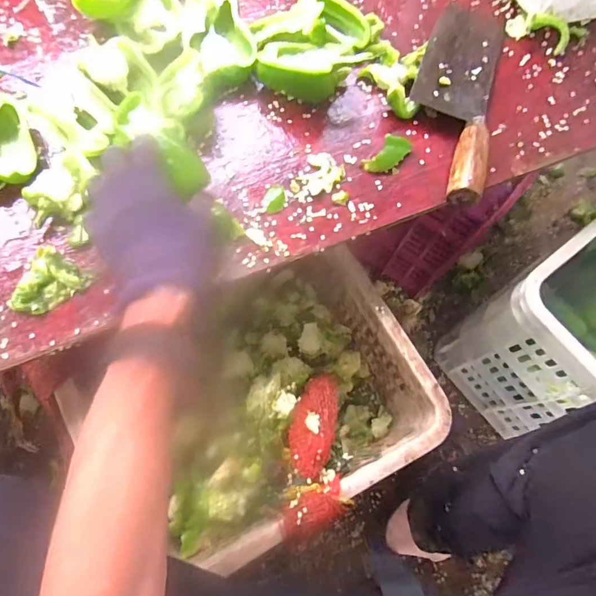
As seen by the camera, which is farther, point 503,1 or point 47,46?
point 503,1

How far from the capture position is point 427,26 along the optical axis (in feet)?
1.657

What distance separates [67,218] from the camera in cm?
39.3

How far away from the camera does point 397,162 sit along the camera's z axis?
17.47 inches

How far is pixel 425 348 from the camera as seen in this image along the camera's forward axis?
0.734m

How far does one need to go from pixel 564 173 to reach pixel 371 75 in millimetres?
577

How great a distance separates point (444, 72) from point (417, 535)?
542mm

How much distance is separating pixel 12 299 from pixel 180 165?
7.73 inches

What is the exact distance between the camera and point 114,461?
0.226 metres

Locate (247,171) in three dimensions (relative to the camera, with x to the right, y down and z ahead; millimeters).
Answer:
(-54, -129, 432)

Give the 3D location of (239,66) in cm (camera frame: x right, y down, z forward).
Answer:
(-6.4, -24.4, 45.1)

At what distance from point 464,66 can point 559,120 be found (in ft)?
0.378

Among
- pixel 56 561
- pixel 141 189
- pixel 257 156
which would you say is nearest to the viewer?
pixel 56 561

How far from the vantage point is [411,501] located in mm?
550

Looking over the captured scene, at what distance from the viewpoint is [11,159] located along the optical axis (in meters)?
0.402

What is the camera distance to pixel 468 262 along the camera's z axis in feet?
2.530

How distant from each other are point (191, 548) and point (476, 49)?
64.5 cm

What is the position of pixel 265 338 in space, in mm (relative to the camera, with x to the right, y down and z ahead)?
(-46, 55, 548)

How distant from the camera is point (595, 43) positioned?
19.95 inches

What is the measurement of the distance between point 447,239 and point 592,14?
0.933 ft

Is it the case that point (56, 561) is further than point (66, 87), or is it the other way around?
point (66, 87)

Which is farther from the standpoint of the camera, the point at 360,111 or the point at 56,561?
the point at 360,111

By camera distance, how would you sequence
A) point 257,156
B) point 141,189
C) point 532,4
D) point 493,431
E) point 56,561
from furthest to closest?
point 493,431, point 532,4, point 257,156, point 141,189, point 56,561
